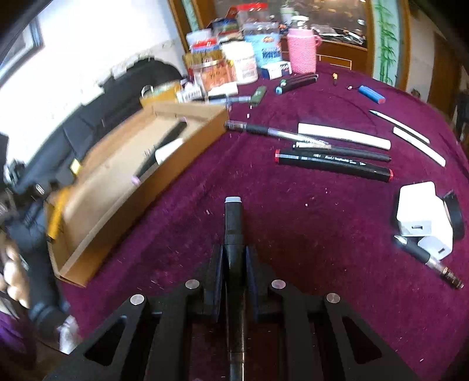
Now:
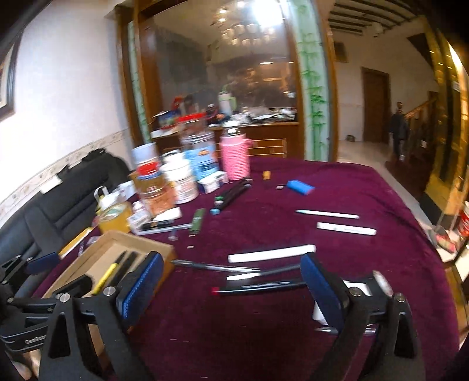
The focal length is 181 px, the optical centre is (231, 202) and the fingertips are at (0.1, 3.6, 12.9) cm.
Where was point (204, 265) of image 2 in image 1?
[262, 128]
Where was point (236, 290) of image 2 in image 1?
[298, 157]
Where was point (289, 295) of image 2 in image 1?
[362, 184]
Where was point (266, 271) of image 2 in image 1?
[336, 147]
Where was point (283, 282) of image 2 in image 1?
[359, 164]
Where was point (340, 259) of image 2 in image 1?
[416, 171]
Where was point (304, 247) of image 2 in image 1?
[380, 139]
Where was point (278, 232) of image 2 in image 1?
[348, 120]
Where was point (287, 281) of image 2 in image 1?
[363, 163]
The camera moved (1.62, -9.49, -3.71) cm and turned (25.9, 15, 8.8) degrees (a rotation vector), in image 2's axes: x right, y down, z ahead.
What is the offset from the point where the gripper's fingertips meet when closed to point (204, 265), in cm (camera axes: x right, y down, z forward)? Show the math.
Same point in image 1: (262, 128)
Lens distortion: too large to triangulate
Depth ≈ 28.4 cm
Right of the camera ≈ -4.5 cm
Down from the camera ≈ 10.5 cm
Offset = (right, down, depth) − fingertips = (-4.5, 10.5, 28.4) − (0.1, 3.6, 12.9) = (-4.6, 6.9, 15.5) cm
Is that point where the fingertips would close? no
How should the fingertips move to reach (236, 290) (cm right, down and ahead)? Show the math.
Same point in image 1: (298, 157)
Lens distortion: too large to triangulate
Depth ≈ 23.8 cm
Right of the camera ≈ 0.7 cm
Down from the camera ≈ 12.7 cm
Offset = (right, down, depth) − fingertips = (0.7, 12.7, 23.8) − (0.1, 3.6, 12.9) = (0.6, 9.1, 10.9) cm
Is that point where the fingertips would close? no
